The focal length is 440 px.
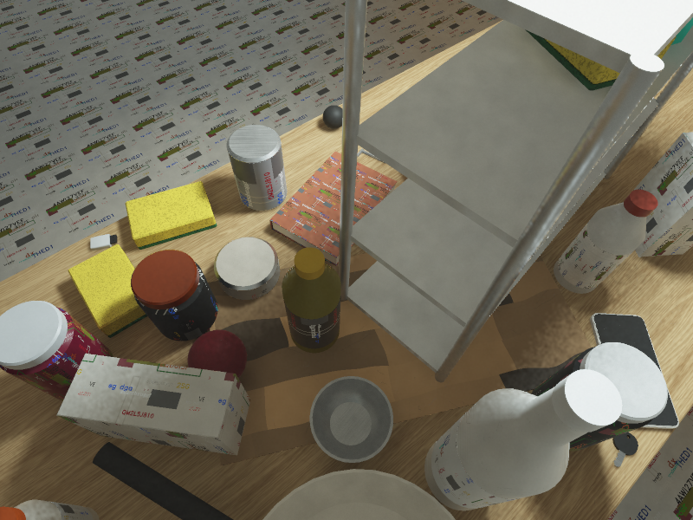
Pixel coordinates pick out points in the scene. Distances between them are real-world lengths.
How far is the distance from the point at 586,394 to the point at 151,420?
36.9 centimetres

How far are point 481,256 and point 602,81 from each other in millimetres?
191

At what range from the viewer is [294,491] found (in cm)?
43.8

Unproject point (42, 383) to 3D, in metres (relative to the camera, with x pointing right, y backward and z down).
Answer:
(-0.312, -0.455, 0.127)

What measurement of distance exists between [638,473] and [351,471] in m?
0.33

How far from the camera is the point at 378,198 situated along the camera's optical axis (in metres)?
0.67

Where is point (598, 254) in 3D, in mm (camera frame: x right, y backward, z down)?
(311, -548, -7)

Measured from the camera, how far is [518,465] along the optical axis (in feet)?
0.99

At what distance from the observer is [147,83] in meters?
1.81

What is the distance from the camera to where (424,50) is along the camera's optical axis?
1985 millimetres

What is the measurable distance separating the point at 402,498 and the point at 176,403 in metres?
0.25

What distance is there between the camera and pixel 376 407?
0.51 meters

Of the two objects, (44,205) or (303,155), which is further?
(44,205)

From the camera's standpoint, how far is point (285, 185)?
67.6cm

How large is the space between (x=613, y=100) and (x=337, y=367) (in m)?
0.43

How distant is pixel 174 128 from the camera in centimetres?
167.1

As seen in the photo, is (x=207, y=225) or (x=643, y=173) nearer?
(x=207, y=225)

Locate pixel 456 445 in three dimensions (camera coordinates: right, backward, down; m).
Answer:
(0.091, -0.367, 0.154)

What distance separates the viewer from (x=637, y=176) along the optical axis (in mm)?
743

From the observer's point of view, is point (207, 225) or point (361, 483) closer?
point (361, 483)

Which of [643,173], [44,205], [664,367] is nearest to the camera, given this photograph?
[664,367]

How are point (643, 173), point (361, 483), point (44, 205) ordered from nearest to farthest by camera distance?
1. point (361, 483)
2. point (643, 173)
3. point (44, 205)

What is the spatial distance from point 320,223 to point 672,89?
50.5cm
